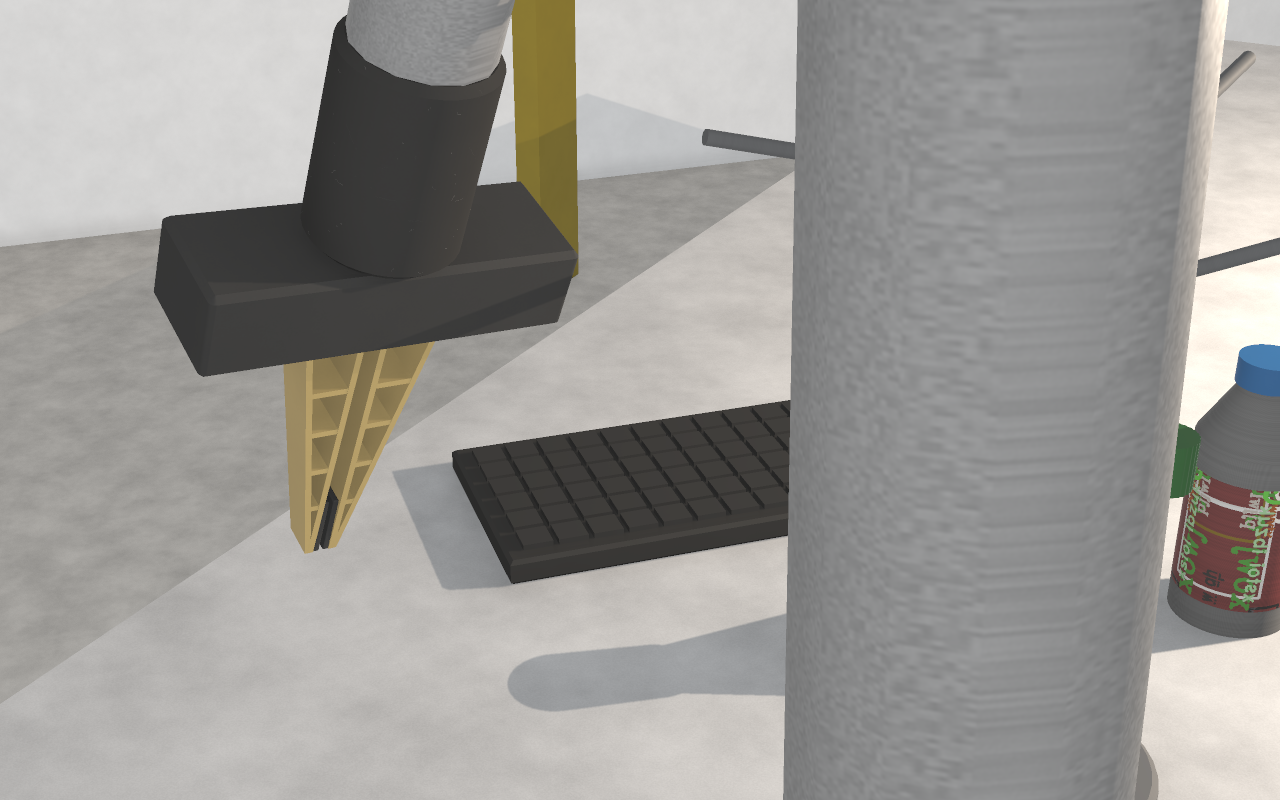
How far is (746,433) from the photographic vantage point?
3.180 feet

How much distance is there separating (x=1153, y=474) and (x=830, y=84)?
0.063m

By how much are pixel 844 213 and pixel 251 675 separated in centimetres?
64.1

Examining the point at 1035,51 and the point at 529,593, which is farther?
the point at 529,593

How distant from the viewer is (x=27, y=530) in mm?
2158

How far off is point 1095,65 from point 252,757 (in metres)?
0.621

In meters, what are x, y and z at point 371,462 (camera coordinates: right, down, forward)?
(-0.105, 0.024, 0.655)

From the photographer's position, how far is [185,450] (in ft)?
7.735

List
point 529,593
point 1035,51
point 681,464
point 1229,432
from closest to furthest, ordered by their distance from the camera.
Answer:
1. point 1035,51
2. point 1229,432
3. point 529,593
4. point 681,464

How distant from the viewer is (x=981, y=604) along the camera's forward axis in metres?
0.203

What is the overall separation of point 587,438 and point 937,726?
754 millimetres

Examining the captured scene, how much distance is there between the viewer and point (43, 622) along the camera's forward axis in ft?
6.457

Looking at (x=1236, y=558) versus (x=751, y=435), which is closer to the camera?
(x=1236, y=558)

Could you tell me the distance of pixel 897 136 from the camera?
186 mm

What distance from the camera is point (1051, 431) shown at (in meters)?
0.195

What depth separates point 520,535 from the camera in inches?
34.05

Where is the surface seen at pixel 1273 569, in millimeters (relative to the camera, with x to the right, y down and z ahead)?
(301, 80, 796)

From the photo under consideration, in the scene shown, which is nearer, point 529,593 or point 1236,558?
point 1236,558

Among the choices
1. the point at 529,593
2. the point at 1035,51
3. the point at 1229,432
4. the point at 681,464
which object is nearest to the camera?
the point at 1035,51

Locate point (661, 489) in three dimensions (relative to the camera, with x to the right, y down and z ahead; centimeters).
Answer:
(1.2, 4.8, 90.9)

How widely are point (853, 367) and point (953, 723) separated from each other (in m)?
0.048

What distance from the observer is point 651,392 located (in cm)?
105.7

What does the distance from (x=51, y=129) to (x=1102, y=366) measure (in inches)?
121.06
